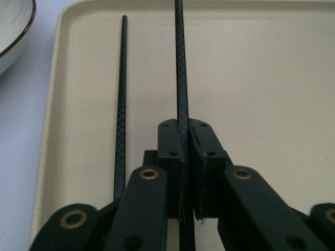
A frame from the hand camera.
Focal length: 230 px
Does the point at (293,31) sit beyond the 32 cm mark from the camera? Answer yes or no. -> no
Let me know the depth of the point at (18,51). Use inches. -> 5.0 in
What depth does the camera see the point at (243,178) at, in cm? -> 6.9 cm
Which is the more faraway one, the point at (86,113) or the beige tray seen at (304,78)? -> the beige tray seen at (304,78)
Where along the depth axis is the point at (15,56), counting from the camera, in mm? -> 127 mm
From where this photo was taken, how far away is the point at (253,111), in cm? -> 15.3 cm
